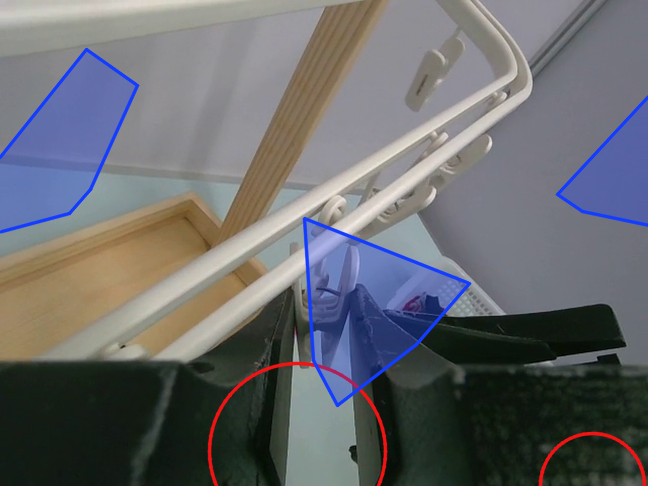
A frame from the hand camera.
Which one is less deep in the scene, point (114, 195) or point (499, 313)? point (114, 195)
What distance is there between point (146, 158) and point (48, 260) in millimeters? roughly 271 millimetres
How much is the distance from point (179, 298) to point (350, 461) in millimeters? roughly 533 millimetres
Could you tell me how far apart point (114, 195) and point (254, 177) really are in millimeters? roughly 264 millimetres
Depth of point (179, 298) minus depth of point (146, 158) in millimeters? roughly -593 millimetres
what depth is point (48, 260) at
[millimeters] roughly 476 millimetres
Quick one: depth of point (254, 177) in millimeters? roughly 522 millimetres
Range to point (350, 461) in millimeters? roughly 540 millimetres
